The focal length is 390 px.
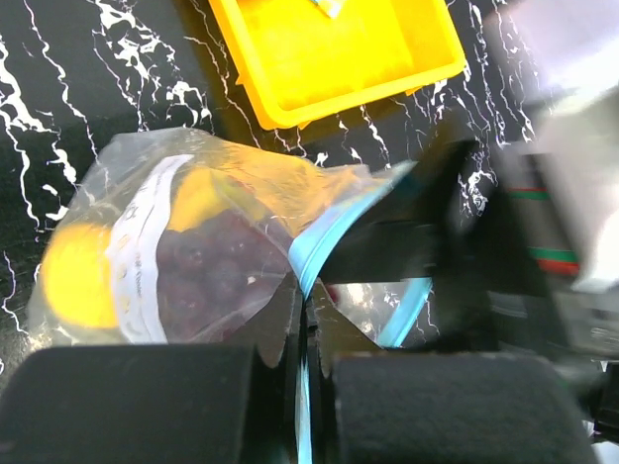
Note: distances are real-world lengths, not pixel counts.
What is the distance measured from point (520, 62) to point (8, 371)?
0.689 m

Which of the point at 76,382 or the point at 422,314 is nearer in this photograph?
the point at 76,382

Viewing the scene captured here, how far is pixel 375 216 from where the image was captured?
0.173m

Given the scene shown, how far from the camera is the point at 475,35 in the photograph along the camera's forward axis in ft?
1.714

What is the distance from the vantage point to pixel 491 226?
0.141m

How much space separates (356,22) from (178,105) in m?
0.230

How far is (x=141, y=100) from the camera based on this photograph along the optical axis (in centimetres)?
34.3

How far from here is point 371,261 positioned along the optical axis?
0.640 ft

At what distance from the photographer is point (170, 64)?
357 millimetres

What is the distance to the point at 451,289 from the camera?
0.171m

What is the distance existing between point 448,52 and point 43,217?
426 millimetres

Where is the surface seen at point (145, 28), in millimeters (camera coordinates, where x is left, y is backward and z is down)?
(150, -351, -186)

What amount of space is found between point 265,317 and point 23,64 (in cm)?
34.2

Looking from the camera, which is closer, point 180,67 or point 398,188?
point 398,188

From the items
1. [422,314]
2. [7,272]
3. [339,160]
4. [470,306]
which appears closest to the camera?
[470,306]

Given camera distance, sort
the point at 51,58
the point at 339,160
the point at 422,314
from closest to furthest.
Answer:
the point at 51,58 → the point at 339,160 → the point at 422,314

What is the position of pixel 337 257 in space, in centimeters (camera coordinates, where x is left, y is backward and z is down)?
(-1.4, -19.1, 1.3)

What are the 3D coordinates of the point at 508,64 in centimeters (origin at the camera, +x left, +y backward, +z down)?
(-28.3, -54.3, -23.8)

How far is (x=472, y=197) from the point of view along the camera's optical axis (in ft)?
1.606

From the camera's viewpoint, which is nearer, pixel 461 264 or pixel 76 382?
pixel 76 382

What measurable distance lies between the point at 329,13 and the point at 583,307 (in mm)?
406

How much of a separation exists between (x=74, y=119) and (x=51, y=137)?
0.023 metres

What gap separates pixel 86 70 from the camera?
12.92 inches
